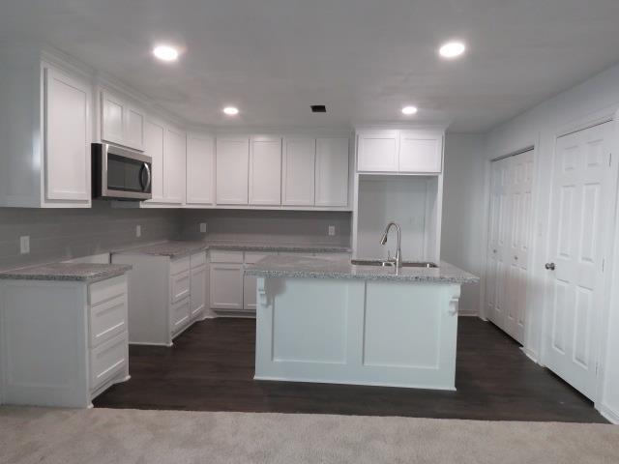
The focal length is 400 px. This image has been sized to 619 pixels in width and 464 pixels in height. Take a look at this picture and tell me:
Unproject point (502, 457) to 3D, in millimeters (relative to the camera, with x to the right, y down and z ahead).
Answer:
(1036, 1213, 2170)

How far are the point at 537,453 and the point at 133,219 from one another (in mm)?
3954

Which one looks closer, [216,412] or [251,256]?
[216,412]

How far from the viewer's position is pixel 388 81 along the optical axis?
10.1 ft

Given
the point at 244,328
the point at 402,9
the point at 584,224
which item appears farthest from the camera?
the point at 244,328

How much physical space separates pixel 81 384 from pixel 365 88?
295 centimetres

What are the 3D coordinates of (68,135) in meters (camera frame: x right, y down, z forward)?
(-1.62, -0.65, 2.71)

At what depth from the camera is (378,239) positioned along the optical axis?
5.18 meters

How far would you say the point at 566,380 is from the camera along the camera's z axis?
10.3ft

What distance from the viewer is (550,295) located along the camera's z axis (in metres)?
3.41

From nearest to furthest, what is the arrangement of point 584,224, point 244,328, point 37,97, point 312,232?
point 37,97
point 584,224
point 244,328
point 312,232

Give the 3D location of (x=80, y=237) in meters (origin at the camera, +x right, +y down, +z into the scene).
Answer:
(-1.92, 0.04, 3.39)

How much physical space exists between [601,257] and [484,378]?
1247 millimetres

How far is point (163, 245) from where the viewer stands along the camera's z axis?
466cm

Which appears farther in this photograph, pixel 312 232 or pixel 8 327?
pixel 312 232

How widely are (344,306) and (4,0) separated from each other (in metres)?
2.67

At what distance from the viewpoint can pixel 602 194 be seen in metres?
2.77

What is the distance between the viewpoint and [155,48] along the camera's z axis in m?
2.54

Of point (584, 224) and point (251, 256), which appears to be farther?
point (251, 256)

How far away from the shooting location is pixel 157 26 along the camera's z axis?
7.30ft

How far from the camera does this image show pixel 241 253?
481cm

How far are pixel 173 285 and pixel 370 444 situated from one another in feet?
8.10

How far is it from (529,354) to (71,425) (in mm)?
3692
